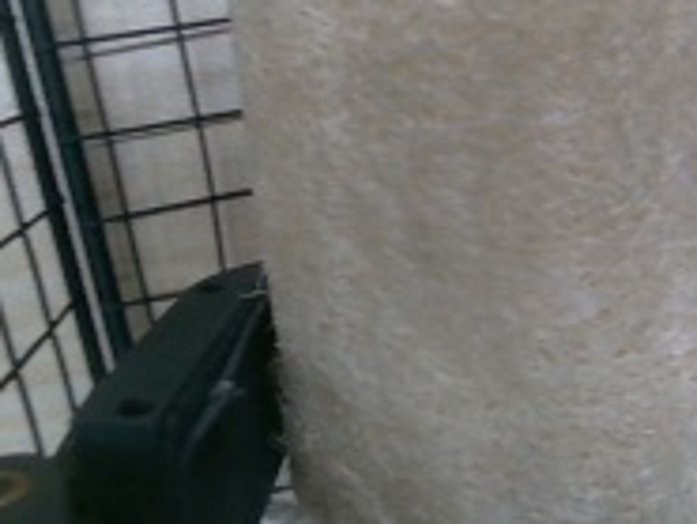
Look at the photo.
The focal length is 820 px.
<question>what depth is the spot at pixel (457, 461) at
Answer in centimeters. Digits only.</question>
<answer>6.4</answer>
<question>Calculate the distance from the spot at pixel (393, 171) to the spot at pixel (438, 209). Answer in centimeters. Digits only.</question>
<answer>0.4</answer>
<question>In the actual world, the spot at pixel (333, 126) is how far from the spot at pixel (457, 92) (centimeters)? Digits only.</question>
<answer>1.0</answer>
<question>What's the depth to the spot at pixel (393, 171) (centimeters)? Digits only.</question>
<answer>6.1</answer>
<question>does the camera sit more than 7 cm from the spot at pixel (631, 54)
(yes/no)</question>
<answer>no</answer>
